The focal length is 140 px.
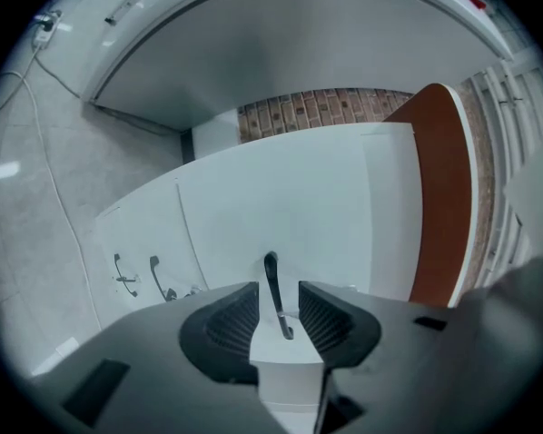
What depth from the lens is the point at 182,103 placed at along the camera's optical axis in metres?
0.389

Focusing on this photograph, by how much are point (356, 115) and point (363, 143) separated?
667 millimetres

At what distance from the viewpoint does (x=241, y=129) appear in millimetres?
620

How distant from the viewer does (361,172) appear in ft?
0.359

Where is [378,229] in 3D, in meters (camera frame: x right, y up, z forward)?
(0.108, -0.013, 0.116)

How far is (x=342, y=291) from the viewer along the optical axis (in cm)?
7.3

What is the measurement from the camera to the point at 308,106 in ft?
1.761

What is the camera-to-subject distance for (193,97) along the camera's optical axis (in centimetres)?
38.2

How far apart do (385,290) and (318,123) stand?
68.8cm

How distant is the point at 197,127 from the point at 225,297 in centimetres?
81.4

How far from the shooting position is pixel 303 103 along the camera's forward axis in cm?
53.6

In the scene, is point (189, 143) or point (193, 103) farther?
point (189, 143)

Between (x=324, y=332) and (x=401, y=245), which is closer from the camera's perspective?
(x=324, y=332)

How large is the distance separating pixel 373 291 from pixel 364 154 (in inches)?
6.15

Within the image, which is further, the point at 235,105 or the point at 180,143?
the point at 180,143

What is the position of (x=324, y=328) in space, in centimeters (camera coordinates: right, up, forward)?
(3.1, -6.8, 6.7)

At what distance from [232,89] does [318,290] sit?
650mm

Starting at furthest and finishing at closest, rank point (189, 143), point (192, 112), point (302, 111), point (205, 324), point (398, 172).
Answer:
point (189, 143) → point (302, 111) → point (192, 112) → point (398, 172) → point (205, 324)

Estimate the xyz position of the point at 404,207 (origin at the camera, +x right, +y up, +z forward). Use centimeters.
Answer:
(13.9, 0.9, 10.8)

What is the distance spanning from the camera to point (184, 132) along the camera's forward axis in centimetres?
60.0

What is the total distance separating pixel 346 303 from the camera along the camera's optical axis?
0.193 ft

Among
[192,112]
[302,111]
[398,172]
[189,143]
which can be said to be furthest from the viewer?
[189,143]

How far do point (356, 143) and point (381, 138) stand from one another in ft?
0.100
